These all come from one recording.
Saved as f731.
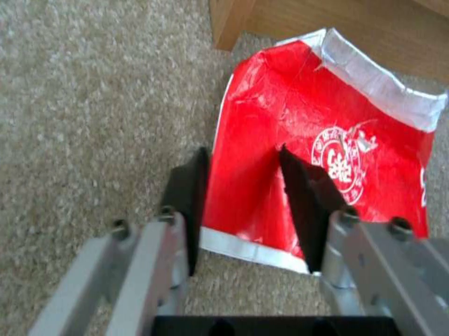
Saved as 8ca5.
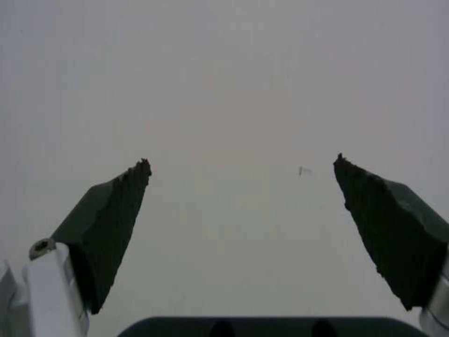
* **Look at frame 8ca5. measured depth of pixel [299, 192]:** 279 mm
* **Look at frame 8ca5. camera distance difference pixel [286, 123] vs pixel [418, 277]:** 199 mm
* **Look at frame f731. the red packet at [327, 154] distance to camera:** 155 mm
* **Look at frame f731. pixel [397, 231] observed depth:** 74 mm
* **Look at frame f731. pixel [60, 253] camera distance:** 98 mm
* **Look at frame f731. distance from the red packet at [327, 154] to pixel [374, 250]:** 97 mm
